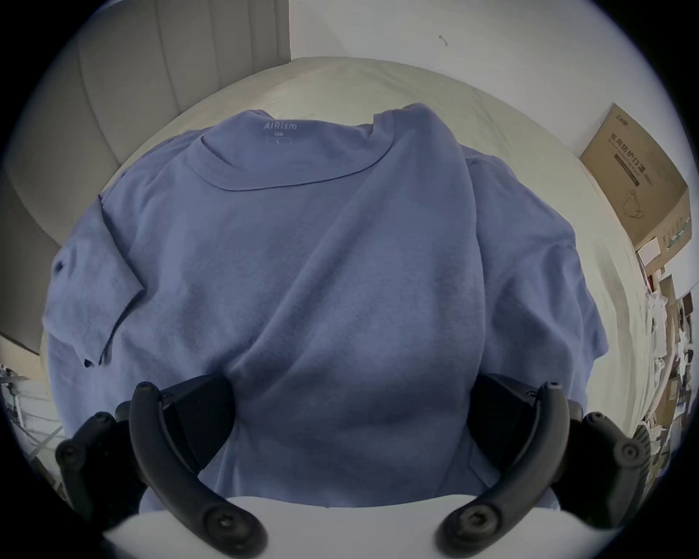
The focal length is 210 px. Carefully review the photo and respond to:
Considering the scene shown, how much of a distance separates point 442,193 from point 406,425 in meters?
0.13

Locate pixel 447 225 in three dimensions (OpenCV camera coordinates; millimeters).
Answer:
(55, -31, 105)

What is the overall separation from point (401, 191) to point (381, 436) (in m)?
0.13

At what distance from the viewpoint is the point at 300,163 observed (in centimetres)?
12.4

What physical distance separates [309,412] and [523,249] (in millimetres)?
149

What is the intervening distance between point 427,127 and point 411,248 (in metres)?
0.10

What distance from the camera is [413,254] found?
102mm

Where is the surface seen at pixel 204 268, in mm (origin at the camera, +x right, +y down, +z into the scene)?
(-79, -7, 95)

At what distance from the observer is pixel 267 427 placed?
69 millimetres

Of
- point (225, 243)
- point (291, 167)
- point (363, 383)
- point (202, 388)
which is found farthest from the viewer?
point (291, 167)

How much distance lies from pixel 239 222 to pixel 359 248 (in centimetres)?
7.0

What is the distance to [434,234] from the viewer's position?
0.342 ft

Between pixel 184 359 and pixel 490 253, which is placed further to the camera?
pixel 490 253

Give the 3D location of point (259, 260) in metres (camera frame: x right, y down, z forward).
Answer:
(-0.046, -0.010, 0.098)

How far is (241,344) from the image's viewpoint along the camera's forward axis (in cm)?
7.9

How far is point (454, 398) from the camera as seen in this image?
0.236 feet

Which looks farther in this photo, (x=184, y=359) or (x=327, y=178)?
(x=327, y=178)

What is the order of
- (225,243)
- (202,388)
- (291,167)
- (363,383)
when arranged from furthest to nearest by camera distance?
(291,167)
(225,243)
(363,383)
(202,388)

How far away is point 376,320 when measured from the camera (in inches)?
3.60

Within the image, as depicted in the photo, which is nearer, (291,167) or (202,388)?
(202,388)

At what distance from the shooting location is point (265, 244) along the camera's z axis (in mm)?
101

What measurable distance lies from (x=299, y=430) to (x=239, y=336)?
1.86 inches

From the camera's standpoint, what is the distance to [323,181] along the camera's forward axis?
11.7 centimetres
